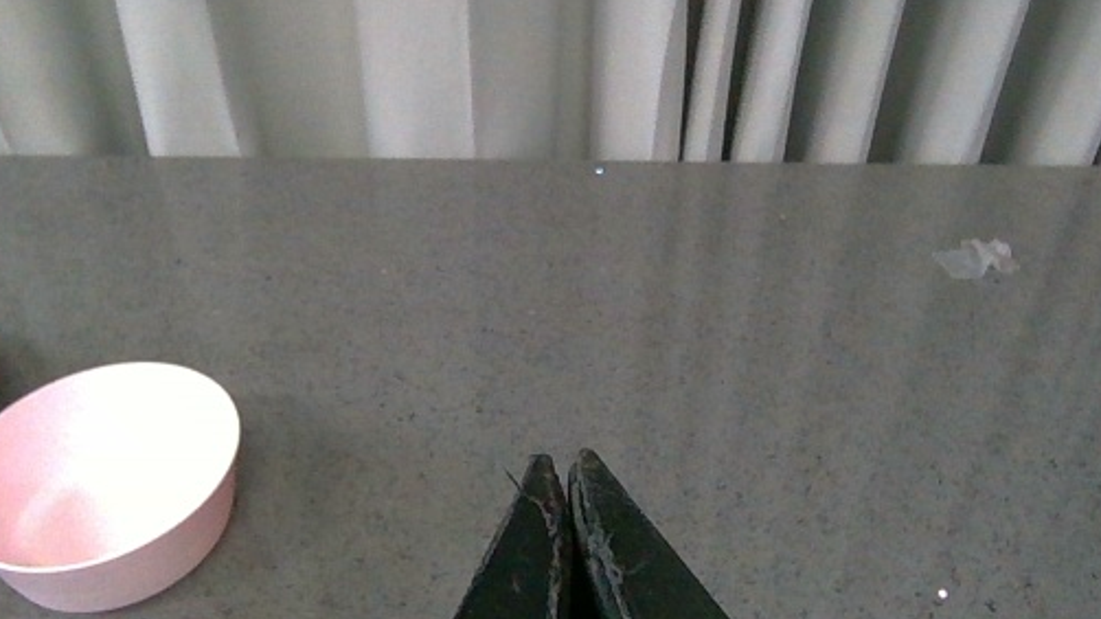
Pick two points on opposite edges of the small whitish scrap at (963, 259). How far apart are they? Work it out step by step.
Physical size ≈ 5.2 cm
Edge pixels: (933, 259), (1012, 259)
Size in pixels = 1012 - 933 = 79 px
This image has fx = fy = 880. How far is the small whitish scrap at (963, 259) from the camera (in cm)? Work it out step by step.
Distance from the camera = focal length · physical size / size in pixels = 880 · 5.2 / 79 = 57.9 cm
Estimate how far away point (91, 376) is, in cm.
41.3
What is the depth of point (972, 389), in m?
0.468
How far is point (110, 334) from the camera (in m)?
0.512
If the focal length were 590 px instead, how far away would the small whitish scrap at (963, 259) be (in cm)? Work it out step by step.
Distance from the camera = focal length · physical size / size in pixels = 590 · 5.2 / 79 = 38.8 cm
